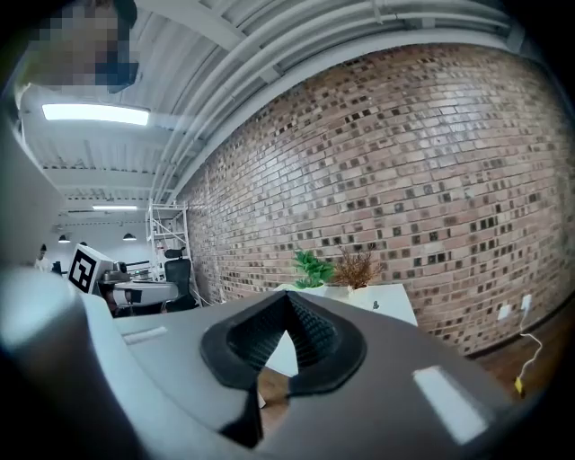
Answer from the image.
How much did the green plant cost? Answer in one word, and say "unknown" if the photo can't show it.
Unknown
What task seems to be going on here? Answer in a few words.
No clear task visible
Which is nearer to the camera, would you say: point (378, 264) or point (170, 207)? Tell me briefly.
That's point (378, 264).
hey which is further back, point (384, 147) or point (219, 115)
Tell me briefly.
Point (219, 115), by depth.
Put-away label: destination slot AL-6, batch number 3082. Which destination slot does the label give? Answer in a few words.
Slot AL-6
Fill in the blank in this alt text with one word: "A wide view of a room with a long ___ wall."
Brick
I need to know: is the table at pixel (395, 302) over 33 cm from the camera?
Yep.
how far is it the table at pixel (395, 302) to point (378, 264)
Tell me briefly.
I get 23.1 cm.
